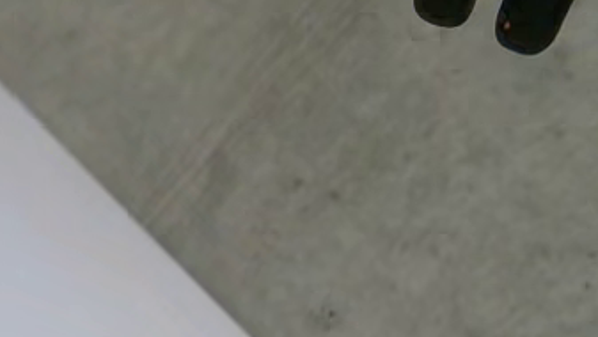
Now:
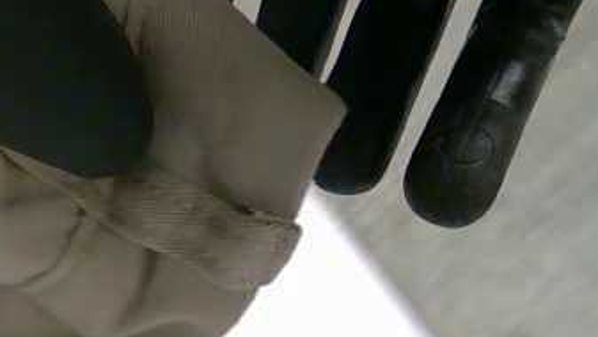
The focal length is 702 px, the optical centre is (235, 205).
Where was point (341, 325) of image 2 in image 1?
[151, 324]
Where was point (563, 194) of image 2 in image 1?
[349, 169]
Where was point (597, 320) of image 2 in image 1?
[393, 284]
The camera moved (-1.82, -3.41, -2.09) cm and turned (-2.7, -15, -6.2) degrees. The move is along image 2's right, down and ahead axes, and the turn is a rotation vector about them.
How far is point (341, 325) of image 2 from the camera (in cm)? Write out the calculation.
Match in image 1: (151, 324)
Lens distortion: small
Corrected for the turn = (151, 324) rotated by (2.7, 15, 6.2) degrees = (325, 290)
Disparity in y = 290 − 325 = -35 px
Pixels from centre = 290 − 205 = 85 px
Depth = (focal length × move down − pixels from centre × move ahead) ÷ disparity = (702 × (-3.41) − 85 × (-2.09)) ÷ (-35) = (-2393.82 − (-177.65)) ÷ (-35) = -2216.17 ÷ (-35) = 63.3 cm
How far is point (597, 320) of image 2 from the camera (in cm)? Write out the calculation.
Match in image 1: (393, 284)
Lens distortion: small
Corrected for the turn = (393, 284) rotated by (2.7, 15, 6.2) degrees = (593, 285)
Disparity in y = 285 − 320 = -35 px
Pixels from centre = 285 − 205 = 80 px
Depth = (focal length × move down − pixels from centre × move ahead) ÷ disparity = (702 × (-3.41) − 80 × (-2.09)) ÷ (-35) = (-2393.82 − (-167.2)) ÷ (-35) = -2226.62 ÷ (-35) = 63.6 cm
